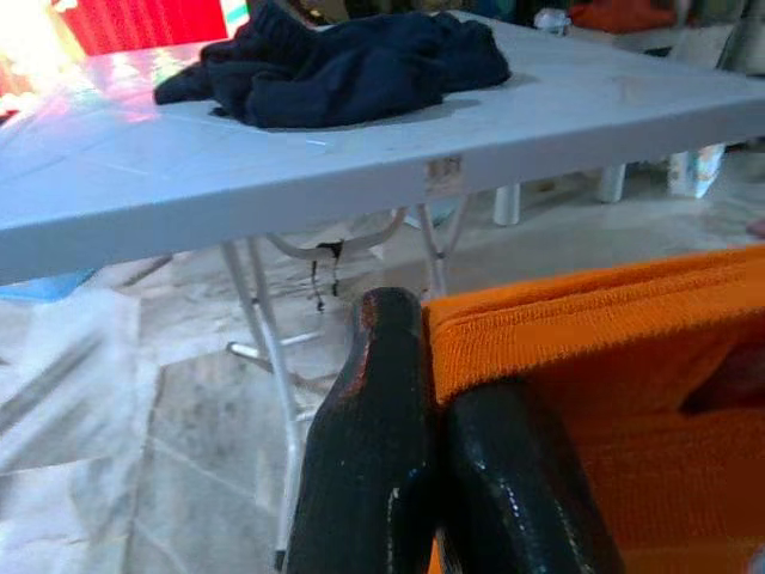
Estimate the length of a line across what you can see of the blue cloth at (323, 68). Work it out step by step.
True size ≈ 32.4 cm
Endpoints: (201, 60), (505, 80)
Size in pixels = sqrt((505 - 201)^2 + (80 - 60)^2) = 305 px
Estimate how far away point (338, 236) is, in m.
0.974
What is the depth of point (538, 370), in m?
0.066
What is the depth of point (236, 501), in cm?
95.3
